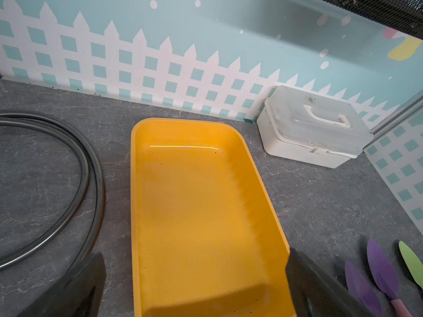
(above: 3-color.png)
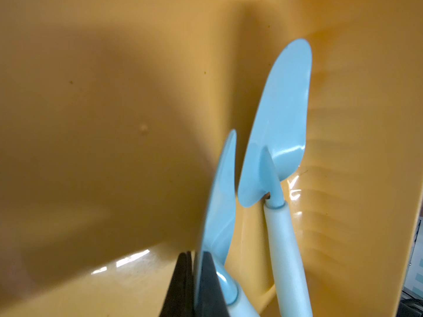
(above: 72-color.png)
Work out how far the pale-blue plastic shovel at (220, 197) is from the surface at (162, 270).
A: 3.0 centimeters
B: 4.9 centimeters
B: 4.9 centimeters
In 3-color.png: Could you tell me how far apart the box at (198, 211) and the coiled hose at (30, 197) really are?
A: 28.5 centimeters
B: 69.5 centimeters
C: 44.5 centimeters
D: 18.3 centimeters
A: 28.5 centimeters
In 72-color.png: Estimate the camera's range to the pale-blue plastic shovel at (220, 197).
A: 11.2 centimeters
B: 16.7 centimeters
A: 11.2 centimeters
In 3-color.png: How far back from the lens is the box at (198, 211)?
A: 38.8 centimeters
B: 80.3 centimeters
A: 38.8 centimeters
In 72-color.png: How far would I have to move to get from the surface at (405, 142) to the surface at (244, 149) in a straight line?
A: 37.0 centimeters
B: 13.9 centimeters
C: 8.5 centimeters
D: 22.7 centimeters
C: 8.5 centimeters
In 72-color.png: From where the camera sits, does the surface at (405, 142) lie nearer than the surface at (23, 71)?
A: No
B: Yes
A: No
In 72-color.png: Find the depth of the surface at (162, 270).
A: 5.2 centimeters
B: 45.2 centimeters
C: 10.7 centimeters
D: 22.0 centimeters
C: 10.7 centimeters
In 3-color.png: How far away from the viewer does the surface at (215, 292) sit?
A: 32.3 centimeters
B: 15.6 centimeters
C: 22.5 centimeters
A: 32.3 centimeters
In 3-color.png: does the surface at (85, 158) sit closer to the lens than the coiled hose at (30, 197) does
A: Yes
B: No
B: No
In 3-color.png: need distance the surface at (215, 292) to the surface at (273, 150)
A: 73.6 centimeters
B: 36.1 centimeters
B: 36.1 centimeters
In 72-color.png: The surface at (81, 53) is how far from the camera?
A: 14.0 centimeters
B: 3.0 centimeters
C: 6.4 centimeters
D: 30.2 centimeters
C: 6.4 centimeters
